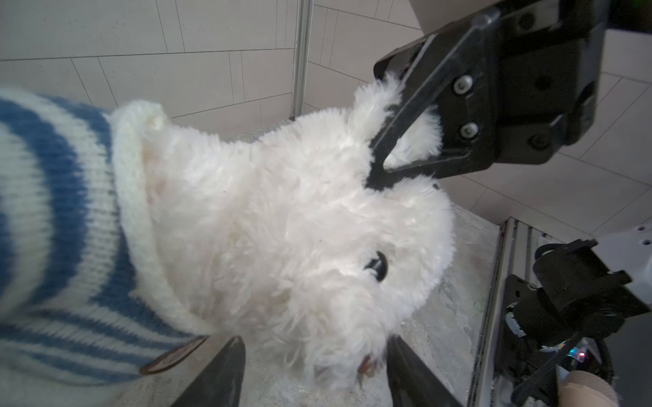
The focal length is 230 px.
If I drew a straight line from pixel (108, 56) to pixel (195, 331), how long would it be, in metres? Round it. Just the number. 0.56
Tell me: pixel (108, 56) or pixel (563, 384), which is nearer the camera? pixel (563, 384)
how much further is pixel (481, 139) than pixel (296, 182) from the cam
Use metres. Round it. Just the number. 0.03
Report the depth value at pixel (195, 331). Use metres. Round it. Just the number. 0.09
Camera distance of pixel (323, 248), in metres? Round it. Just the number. 0.08
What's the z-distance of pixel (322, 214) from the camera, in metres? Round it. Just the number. 0.09
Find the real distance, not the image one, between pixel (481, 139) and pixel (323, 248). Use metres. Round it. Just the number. 0.10
